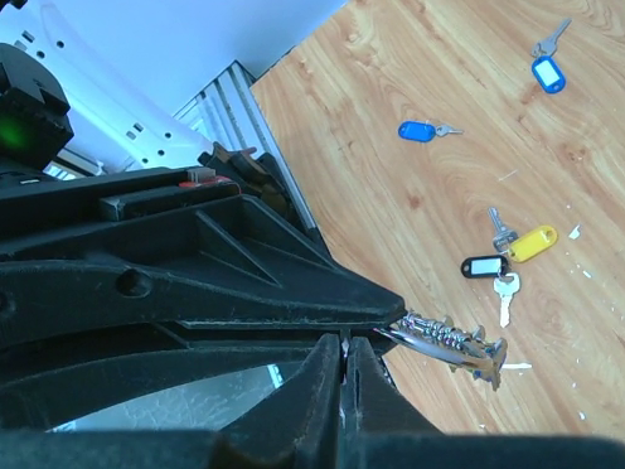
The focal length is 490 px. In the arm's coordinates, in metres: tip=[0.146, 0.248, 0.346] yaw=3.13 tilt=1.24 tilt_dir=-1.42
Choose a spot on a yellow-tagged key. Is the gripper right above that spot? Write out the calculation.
Yellow-tagged key: pixel (534, 242)
Going straight down, the gripper lands at: (523, 419)
Offset right in the image ≈ 0.029 m
Offset up in the image ≈ 0.163 m
Image right, in the arm's axes = (cos(yaw), sin(yaw)) = (cos(3.13), sin(3.13)) = (-1.000, 0.012)
Image up, in the arm's axes = (-sin(yaw), cos(yaw)) = (-0.012, -1.000)
Move = offset right × image right + offset up × image up = 0.029 × (-1.000, 0.012) + 0.163 × (-0.012, -1.000) = (-0.031, -0.163) m
Goal = tip + move = (0.146, 0.248) + (-0.031, -0.163) = (0.115, 0.085) m
Distance to move = √((-0.031)² + (-0.163)²) = 0.166 m
Lined up (within 0.02 m)? 0.166 ≥ 0.02, so no
